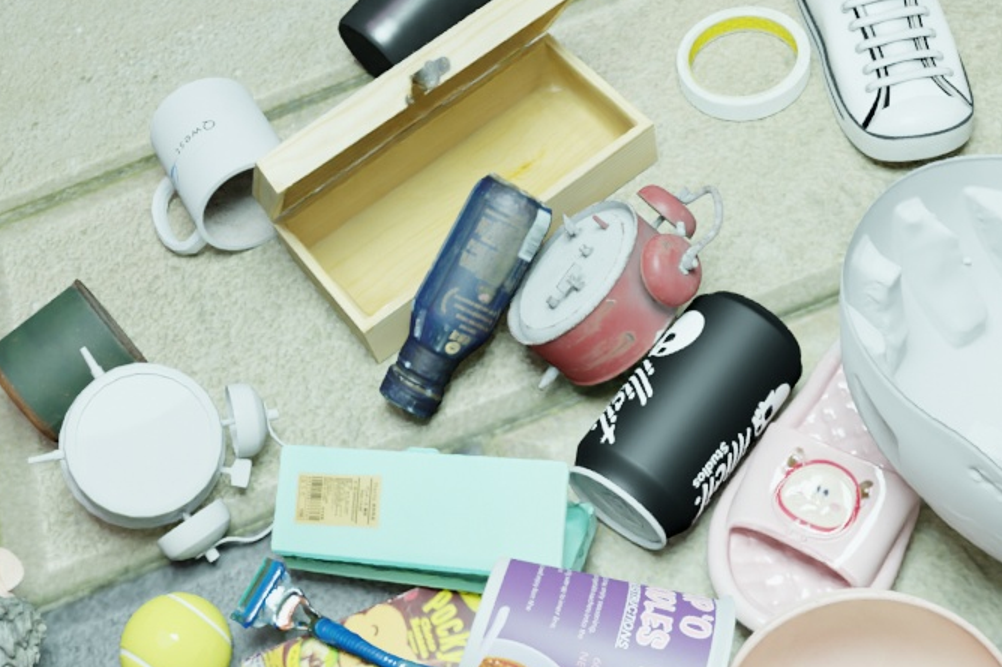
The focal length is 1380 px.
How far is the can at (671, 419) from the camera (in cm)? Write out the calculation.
Opposite edges: (765, 308), (604, 523)
Real size parallel to the image plane: about 16.0 cm
Size in the image = sqrt((765 - 604)^2 + (523 - 308)^2) = 269 px
Depth = focal length * real size / size in the image = 1380 * 16.0 / 269 = 82.1 cm
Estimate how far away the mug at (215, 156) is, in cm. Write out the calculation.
Opposite edges: (214, 77), (215, 249)
Real size parallel to the image plane: about 12.6 cm
Size in the image = sqrt((215 - 214)^2 + (249 - 77)^2) = 172 px
Depth = focal length * real size / size in the image = 1380 * 12.6 / 172 = 101.1 cm
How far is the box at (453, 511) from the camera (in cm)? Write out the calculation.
Opposite edges: (275, 503), (595, 531)
Real size parallel to the image plane: about 18.7 cm
Size in the image = sqrt((595 - 275)^2 + (531 - 503)^2) = 321 px
Depth = focal length * real size / size in the image = 1380 * 18.7 / 321 = 80.4 cm
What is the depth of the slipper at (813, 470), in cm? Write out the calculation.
Opposite edges: (790, 401), (888, 589)
Real size parallel to the image plane: about 12.2 cm
Size in the image = sqrt((888 - 790)^2 + (589 - 401)^2) = 212 px
Depth = focal length * real size / size in the image = 1380 * 12.2 / 212 = 79.4 cm
